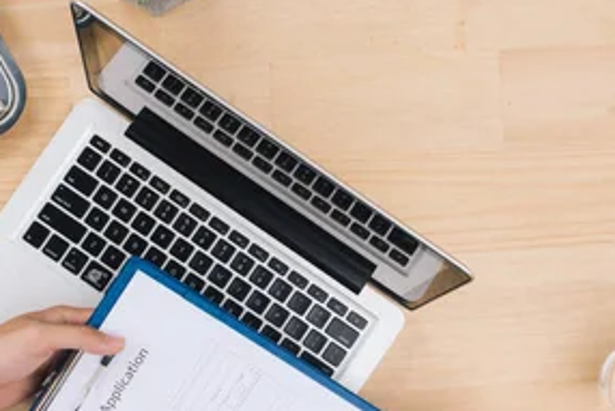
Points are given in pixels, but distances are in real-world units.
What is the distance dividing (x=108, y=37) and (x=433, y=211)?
32 cm

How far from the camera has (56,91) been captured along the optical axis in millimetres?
942

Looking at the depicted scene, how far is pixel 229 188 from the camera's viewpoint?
89 centimetres

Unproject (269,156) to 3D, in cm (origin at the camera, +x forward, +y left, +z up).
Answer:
(90, 3, 4)

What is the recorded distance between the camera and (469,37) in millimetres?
945

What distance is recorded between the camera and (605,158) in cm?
94

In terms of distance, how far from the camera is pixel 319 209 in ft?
2.94

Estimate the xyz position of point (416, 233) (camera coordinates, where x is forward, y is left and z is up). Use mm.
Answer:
(864, -90, -23)

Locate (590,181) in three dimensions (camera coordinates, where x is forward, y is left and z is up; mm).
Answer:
(941, -255, 21)

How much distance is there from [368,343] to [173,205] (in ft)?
0.67

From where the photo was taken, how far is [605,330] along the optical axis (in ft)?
3.07

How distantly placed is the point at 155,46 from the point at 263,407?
33 cm

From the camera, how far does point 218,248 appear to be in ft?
2.92

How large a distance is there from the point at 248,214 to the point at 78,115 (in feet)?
0.57

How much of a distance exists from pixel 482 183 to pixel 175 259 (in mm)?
282

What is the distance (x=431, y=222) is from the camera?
3.08 feet

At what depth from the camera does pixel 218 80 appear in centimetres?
95

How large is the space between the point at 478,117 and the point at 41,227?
39 centimetres
